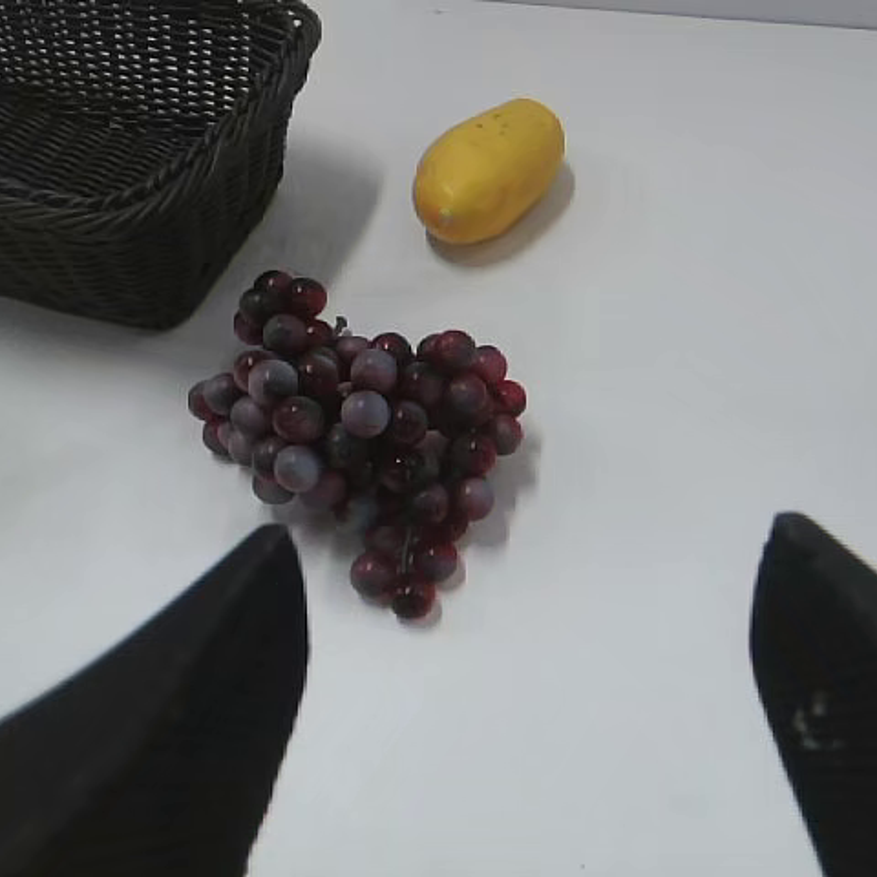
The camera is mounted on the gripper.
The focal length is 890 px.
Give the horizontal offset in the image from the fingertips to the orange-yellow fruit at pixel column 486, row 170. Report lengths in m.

left by 0.019 m

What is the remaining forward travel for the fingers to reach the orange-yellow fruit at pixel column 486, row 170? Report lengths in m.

0.384 m

